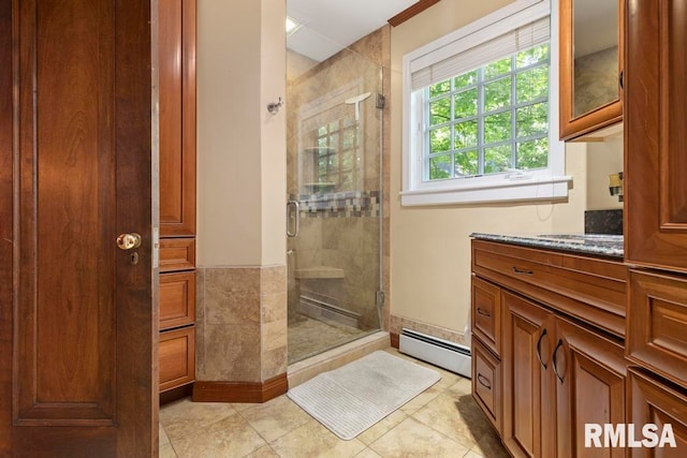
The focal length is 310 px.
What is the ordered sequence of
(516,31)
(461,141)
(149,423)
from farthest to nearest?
1. (461,141)
2. (516,31)
3. (149,423)

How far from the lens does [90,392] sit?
3.54 ft

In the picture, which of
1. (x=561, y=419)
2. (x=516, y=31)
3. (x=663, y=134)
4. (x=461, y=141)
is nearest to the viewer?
(x=663, y=134)

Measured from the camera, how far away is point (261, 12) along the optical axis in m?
1.68

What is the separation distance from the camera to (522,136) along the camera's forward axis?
192cm

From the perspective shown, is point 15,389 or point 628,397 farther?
point 15,389

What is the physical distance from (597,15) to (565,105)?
1.13ft

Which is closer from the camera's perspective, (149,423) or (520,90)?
(149,423)

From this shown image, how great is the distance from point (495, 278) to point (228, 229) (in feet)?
4.43

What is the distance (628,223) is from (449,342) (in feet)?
5.56

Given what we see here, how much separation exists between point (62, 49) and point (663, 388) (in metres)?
1.87

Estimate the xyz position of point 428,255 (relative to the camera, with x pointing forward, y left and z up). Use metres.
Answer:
(2.31, -0.63, -0.20)

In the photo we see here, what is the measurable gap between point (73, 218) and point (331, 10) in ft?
7.11

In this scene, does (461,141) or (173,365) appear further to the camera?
(461,141)

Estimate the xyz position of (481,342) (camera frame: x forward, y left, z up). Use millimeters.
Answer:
(1422, -625, -516)

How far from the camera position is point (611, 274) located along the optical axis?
0.74 meters

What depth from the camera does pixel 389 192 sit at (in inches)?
102

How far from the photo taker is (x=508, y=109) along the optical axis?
197cm

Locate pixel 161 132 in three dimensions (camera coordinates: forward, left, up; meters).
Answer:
(1.62, 0.94, 0.50)

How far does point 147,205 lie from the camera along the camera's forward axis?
1.04 meters

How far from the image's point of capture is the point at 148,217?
104 centimetres

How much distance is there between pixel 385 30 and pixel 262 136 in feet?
5.24

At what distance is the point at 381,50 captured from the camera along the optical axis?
8.50ft
